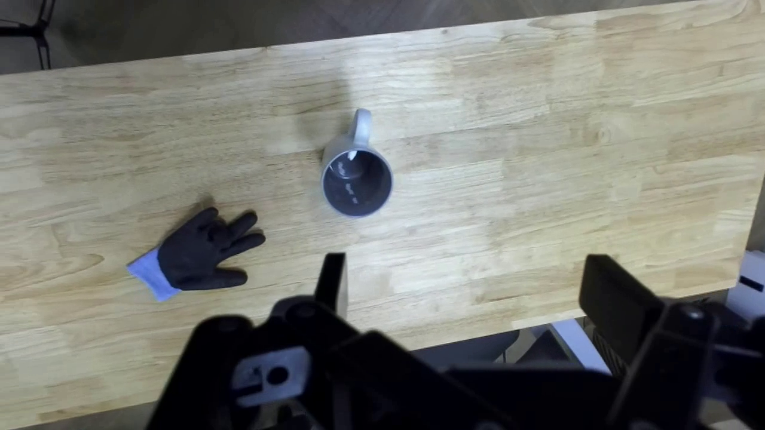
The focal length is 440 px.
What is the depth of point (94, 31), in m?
1.126
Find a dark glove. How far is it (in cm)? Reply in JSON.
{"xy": [176, 267], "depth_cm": 62.1}
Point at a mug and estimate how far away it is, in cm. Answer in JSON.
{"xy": [357, 174], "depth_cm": 62.0}
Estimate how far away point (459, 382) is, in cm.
8.5
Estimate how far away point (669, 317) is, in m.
0.113
